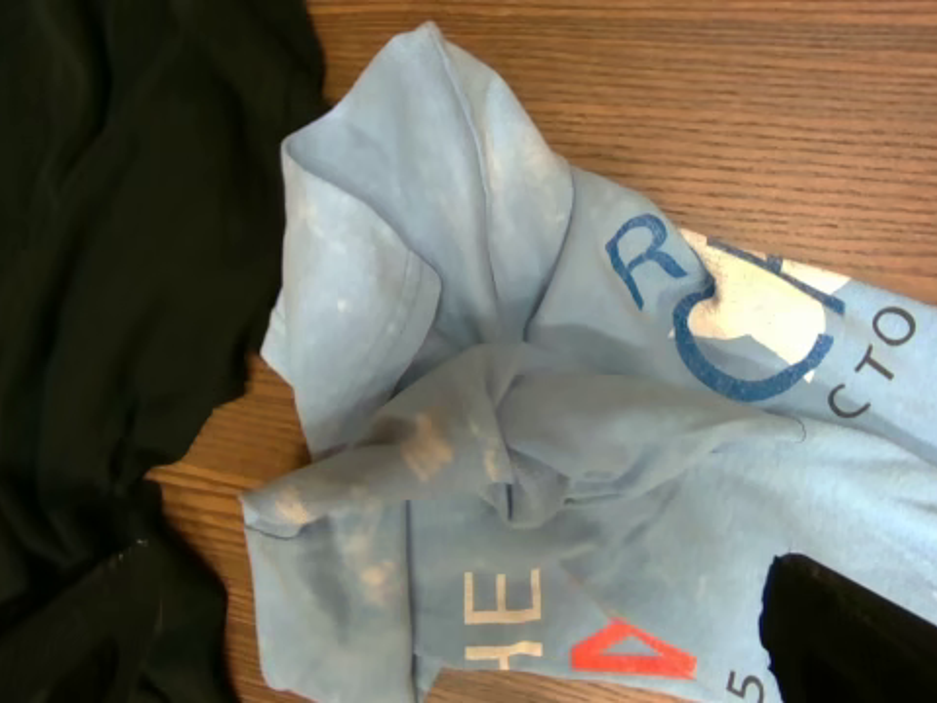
**Question:** On which side, left or right, of the fingers is the lettering seen at (727, 323)?
**Answer:** Right.

**Question:** How far ahead along the tool axis is the lettering seen at (727, 323) from the TCP?
**Answer:** 6.1 inches.

